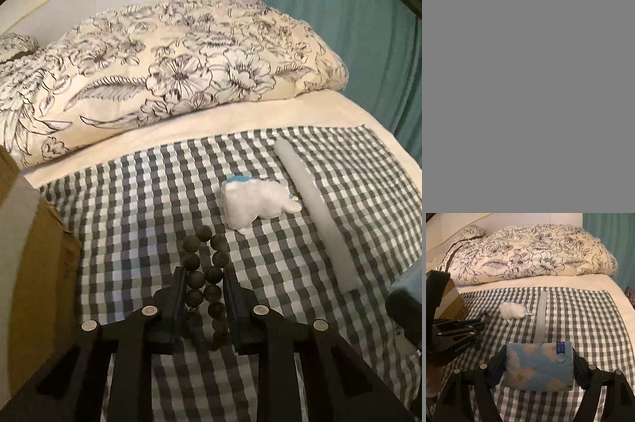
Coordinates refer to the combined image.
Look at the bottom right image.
- What is the true 3D distance from the spot at 600,261 to the spot at 575,290?
a. 26.1 centimetres b. 46.8 centimetres
- a
- distance camera the spot at 545,295
a. 29.3 centimetres b. 64.0 centimetres c. 139.9 centimetres
- a
- Find the real distance, not the image one, between the tissue pack at 539,366 and the spot at 590,336.
a. 10.1 centimetres b. 16.0 centimetres c. 6.4 centimetres d. 25.2 centimetres
- b
- distance camera the spot at 575,290
a. 29.5 centimetres b. 60.8 centimetres c. 42.3 centimetres
- a
